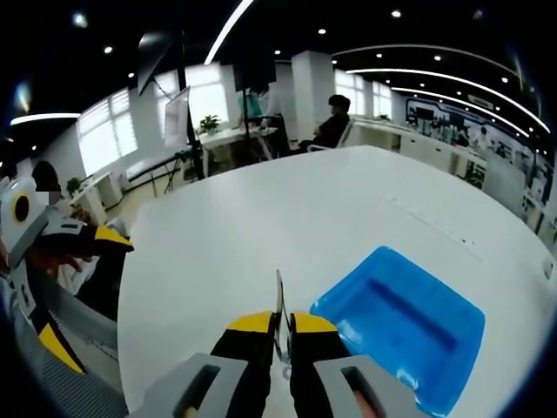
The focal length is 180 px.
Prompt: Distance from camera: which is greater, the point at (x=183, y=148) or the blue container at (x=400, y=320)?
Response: The point at (x=183, y=148)

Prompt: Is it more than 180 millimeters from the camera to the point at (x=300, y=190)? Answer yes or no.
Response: Yes

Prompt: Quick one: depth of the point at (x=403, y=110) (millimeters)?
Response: 4588 millimeters

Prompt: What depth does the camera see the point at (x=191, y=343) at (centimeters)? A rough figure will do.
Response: 15 centimeters

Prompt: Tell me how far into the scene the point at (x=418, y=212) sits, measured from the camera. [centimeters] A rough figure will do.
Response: 33 centimeters

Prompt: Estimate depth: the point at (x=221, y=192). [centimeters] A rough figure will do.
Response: 48 centimeters

